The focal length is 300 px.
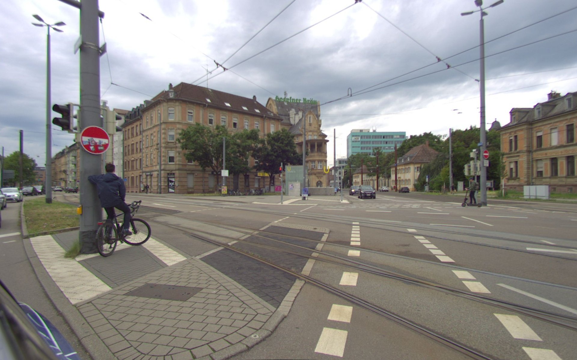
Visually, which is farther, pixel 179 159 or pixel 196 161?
pixel 179 159

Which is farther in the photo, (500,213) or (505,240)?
(500,213)

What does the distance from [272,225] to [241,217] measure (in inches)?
124

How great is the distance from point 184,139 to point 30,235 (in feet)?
118

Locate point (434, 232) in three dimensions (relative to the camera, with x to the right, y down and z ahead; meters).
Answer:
(4.63, 1.61, 9.21)

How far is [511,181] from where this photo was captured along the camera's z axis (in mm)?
49241

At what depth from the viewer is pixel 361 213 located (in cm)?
1574

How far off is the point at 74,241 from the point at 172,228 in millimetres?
3250

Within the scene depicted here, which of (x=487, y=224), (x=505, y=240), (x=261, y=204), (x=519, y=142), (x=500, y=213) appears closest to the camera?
(x=505, y=240)

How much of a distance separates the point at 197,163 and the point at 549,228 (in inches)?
1900

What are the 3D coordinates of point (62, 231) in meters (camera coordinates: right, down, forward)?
(-6.84, 1.57, 9.28)

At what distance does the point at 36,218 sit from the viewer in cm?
1243

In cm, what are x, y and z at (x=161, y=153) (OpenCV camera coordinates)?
(-2050, -414, 5001)

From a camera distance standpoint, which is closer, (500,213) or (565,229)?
(565,229)

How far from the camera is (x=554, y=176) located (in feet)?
138

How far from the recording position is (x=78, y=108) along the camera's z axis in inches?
267

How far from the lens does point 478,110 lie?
21477 mm

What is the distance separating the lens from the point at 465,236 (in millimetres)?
8537

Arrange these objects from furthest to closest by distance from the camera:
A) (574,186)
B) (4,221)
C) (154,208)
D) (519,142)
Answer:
1. (519,142)
2. (574,186)
3. (154,208)
4. (4,221)

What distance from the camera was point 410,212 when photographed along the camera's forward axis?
15.6m

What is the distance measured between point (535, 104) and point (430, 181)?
23.7 meters

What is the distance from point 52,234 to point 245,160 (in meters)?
50.4

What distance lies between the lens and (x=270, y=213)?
1657cm
